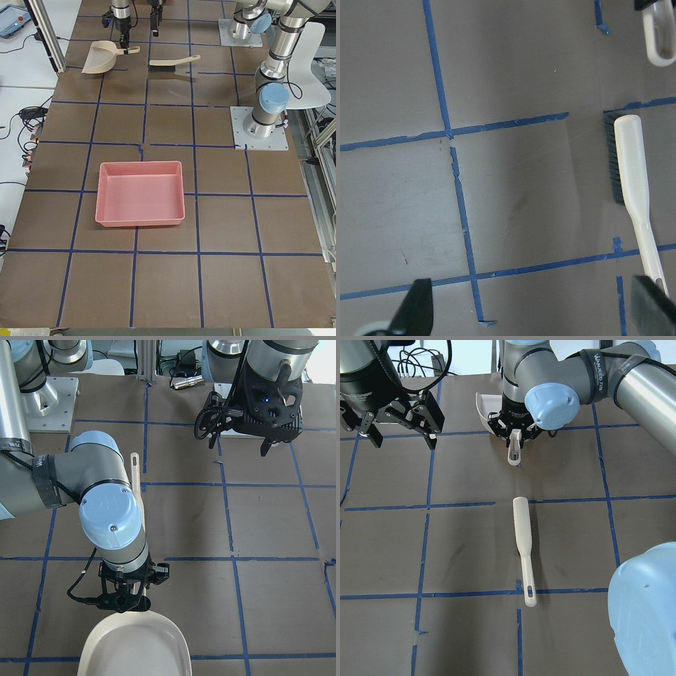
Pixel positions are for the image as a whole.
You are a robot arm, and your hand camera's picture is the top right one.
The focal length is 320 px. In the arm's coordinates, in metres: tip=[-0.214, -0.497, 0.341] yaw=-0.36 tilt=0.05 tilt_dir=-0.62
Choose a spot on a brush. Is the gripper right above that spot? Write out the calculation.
Brush: pixel (632, 168)
Where the gripper would land: (503, 178)
Error right in the picture ≈ 0.179 m
Error up in the picture ≈ 0.017 m
Picture right, in the arm's axes = (cos(yaw), sin(yaw)) = (cos(-0.36), sin(-0.36)) = (0.936, -0.352)
Picture up, in the arm's axes = (-sin(yaw), cos(yaw)) = (0.352, 0.936)
Move = error right · picture right + error up · picture up = 0.179 · (0.936, -0.352) + 0.017 · (0.352, 0.936) = (0.174, -0.047) m
New position = tip + move = (-0.214, -0.497) + (0.174, -0.047) = (-0.040, -0.544) m
Distance to move = √(0.174² + (-0.047)²) = 0.180 m
Lined up (within 0.02 m)? 0.180 ≥ 0.02, so no
